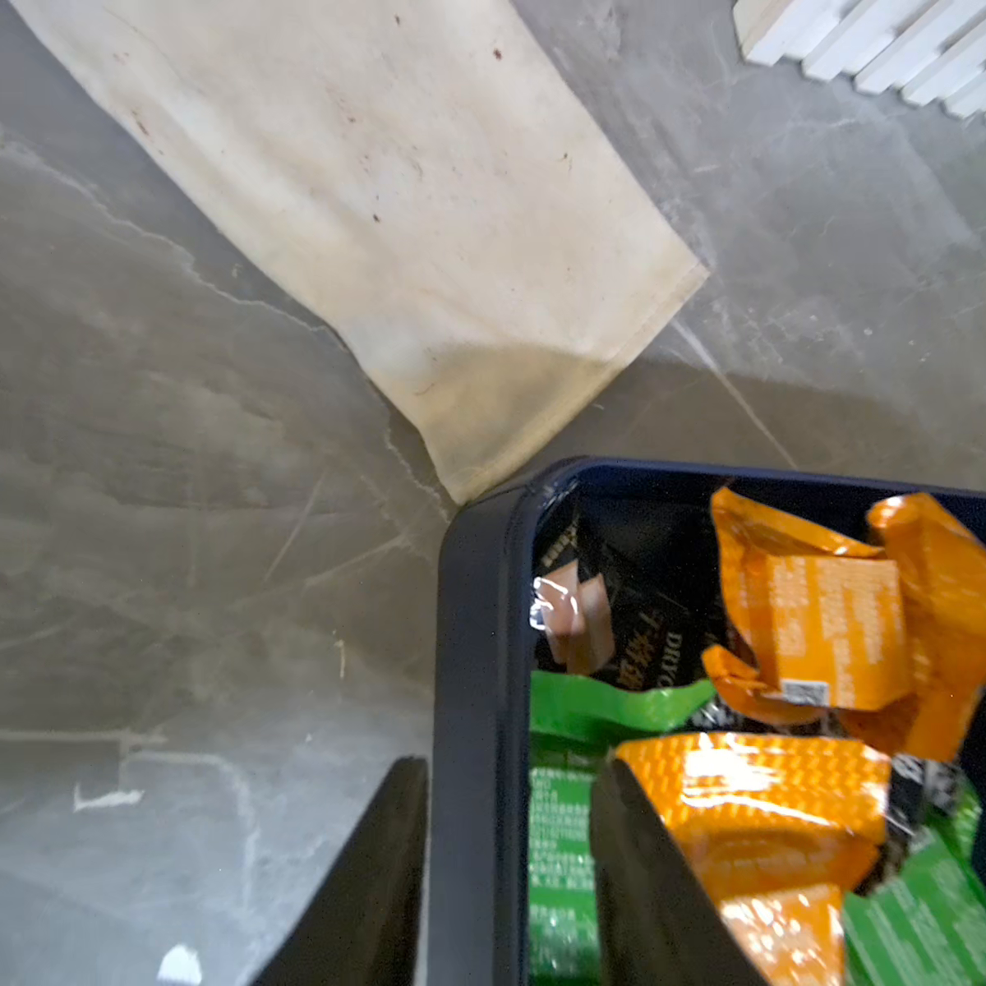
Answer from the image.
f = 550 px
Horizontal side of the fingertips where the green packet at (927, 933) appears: right
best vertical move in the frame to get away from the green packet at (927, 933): up
